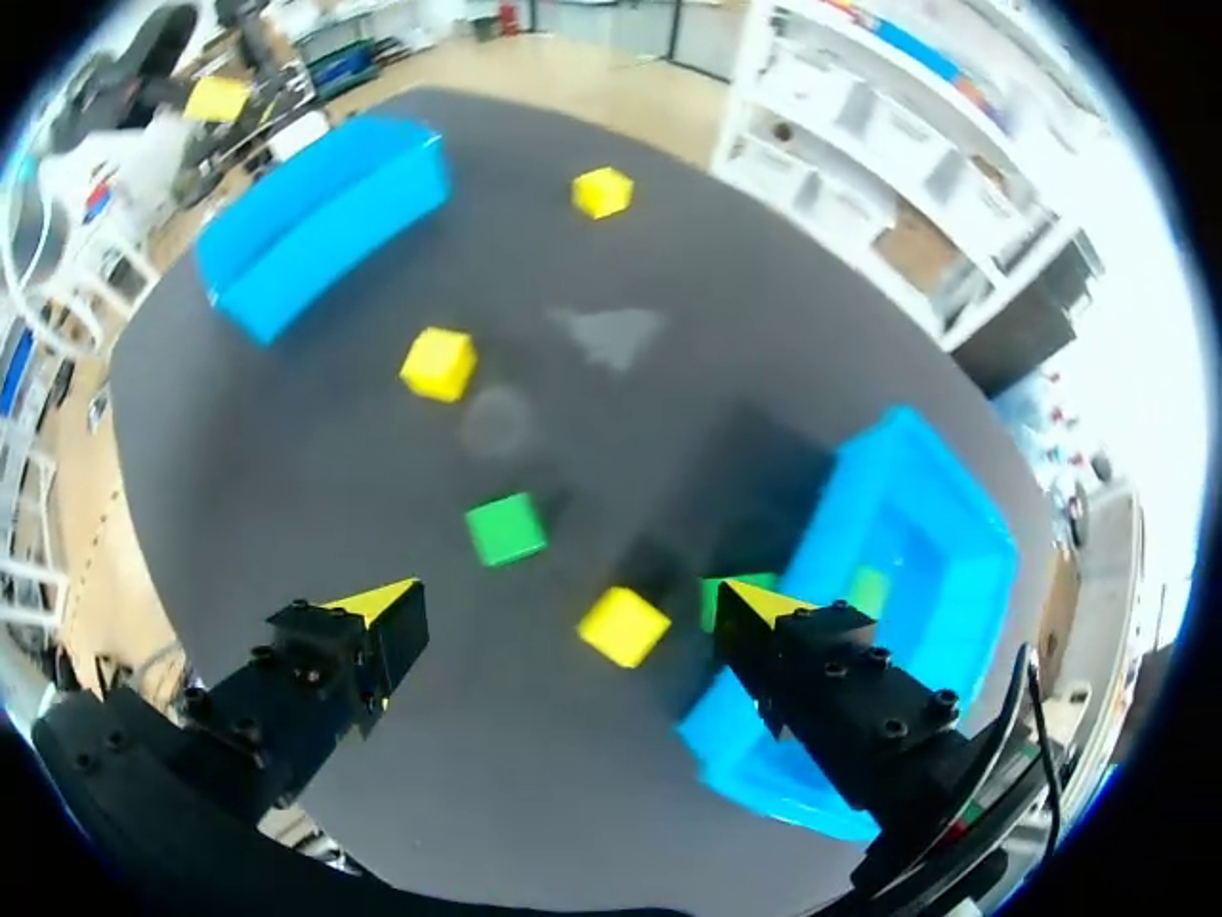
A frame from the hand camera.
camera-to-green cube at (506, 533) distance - 19.1 centimetres
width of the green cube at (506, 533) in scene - 3.3 centimetres
